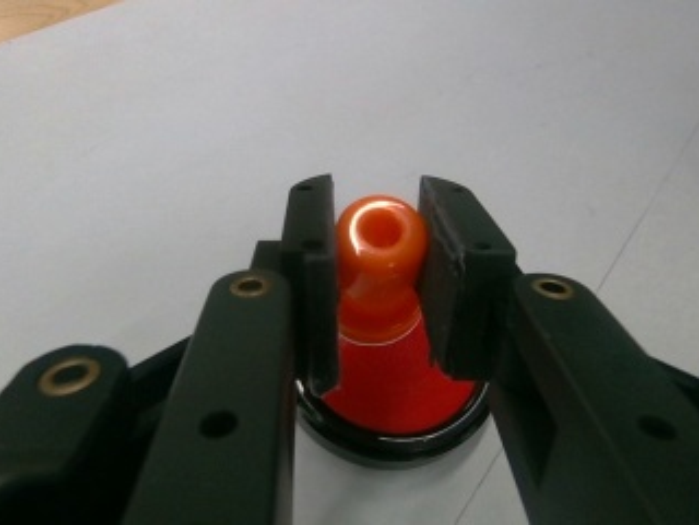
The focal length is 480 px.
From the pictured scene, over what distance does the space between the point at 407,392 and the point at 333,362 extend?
0.054 m

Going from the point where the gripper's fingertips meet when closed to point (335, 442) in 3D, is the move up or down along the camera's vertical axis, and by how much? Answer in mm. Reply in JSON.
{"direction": "down", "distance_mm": 52}

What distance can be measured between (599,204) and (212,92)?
18.5 centimetres

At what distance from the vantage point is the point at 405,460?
12.3 cm

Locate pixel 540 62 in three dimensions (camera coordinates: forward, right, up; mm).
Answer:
(274, 110, 116)

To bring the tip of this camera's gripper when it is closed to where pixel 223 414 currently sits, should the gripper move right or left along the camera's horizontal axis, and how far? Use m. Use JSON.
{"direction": "left", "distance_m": 0.018}

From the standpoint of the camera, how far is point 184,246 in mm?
171

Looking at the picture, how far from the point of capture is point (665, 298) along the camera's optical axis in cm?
17.8

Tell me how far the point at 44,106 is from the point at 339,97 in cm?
13.5

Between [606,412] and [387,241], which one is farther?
[387,241]

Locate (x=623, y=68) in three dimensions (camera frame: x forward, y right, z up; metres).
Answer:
(0.277, 0.160, 0.113)

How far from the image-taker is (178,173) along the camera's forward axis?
0.633 ft

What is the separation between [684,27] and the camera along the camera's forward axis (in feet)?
1.035

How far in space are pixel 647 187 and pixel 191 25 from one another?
0.249 metres

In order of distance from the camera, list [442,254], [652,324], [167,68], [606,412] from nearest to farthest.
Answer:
[606,412] → [442,254] → [652,324] → [167,68]

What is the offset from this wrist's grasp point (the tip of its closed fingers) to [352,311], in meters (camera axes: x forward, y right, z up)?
(0.002, -0.003, -0.016)

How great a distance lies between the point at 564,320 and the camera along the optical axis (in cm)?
7.2

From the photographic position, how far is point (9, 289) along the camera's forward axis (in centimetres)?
15.4

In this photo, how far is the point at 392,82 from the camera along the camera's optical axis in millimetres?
247

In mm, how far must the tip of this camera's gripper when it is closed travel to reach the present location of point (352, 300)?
13

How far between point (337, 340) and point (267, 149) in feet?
0.458

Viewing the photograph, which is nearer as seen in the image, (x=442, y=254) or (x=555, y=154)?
(x=442, y=254)

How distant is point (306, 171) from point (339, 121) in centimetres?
3.9

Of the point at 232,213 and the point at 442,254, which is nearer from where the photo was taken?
the point at 442,254

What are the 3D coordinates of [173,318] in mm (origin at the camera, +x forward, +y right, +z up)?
(153, -57, -18)

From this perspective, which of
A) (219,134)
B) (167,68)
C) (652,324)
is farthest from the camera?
(167,68)

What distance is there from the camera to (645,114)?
9.87 inches
